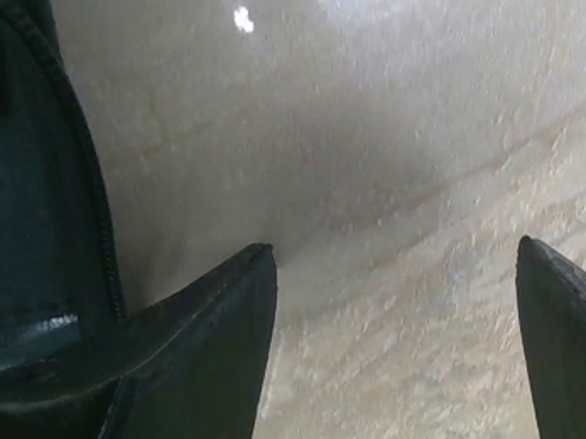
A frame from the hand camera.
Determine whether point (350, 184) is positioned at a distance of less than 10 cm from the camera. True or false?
false
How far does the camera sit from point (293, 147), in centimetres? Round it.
I'd say 14 cm.
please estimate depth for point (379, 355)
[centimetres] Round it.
Estimated at 18 cm.
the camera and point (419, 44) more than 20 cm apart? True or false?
false
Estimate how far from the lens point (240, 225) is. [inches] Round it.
6 in.
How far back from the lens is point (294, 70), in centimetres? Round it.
Roughly 14 cm from the viewpoint.
